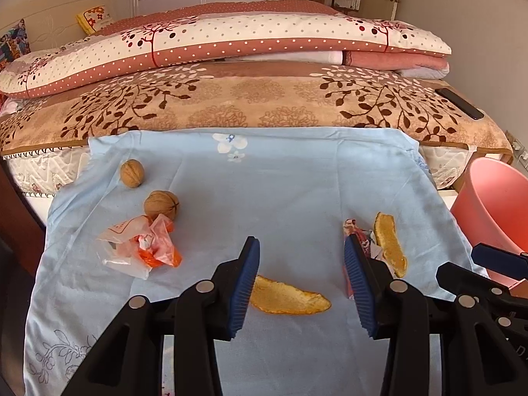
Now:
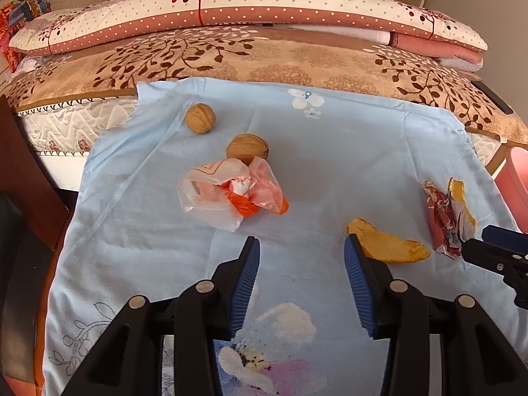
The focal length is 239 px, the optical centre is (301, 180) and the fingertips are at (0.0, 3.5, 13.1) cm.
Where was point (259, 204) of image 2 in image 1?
[158, 258]
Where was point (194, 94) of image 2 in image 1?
[131, 148]
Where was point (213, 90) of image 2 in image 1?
[147, 142]
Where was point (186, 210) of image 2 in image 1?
[103, 263]
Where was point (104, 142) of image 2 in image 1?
[60, 198]
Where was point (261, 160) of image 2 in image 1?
[161, 217]
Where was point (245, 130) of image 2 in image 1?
[168, 182]
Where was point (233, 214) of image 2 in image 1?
[142, 265]
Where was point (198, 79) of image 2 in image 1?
[135, 133]
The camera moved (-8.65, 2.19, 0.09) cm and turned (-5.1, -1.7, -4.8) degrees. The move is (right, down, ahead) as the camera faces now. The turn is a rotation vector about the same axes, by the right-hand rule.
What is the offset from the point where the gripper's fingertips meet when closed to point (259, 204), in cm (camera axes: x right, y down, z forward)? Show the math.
Match in image 1: (158, 258)
Lens distortion: too large to triangulate
Depth ≈ 16.9 cm
Right of the camera = (x − centre x) × depth ÷ focal length = (259 − 301) × 16.9 ÷ 239 = -3.0 cm
Down from the camera = (y − centre y) × depth ÷ focal length = (204 − 180) × 16.9 ÷ 239 = 1.7 cm
From the fingertips = (right, down, depth) − fingertips = (-3.0, 1.7, 16.9) − (0.0, 3.5, 13.1) = (-3.0, -1.8, 3.8) cm
Would the fingertips close on that exact spot? no
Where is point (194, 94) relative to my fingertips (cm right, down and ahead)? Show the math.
Match in image 1: (131, 148)
Lens distortion: too large to triangulate
Depth ≈ 27.0 cm
Right of the camera ≈ -13.8 cm
Down from the camera ≈ -11.0 cm
From the fingertips = (right, down, depth) − fingertips = (-13.8, -11.0, 27.0) − (0.0, 3.5, 13.1) = (-13.8, -14.5, 13.9) cm
Would the fingertips close on that exact spot? no
